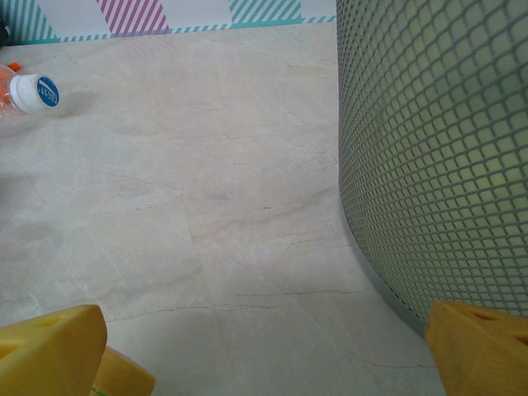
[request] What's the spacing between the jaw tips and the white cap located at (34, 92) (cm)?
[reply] Approx. 27.9 cm.
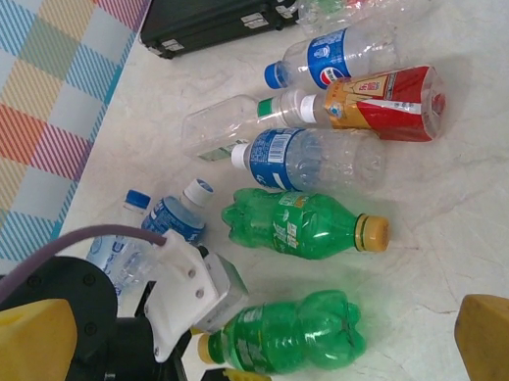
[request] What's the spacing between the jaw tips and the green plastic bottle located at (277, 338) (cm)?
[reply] Approx. 24.4 cm.
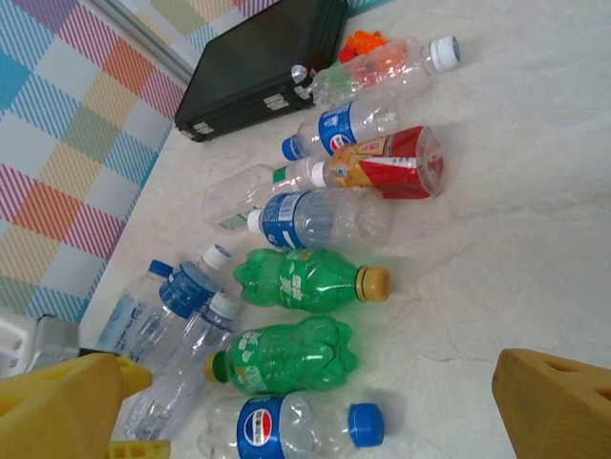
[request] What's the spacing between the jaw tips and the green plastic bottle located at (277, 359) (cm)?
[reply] Approx. 23.6 cm.
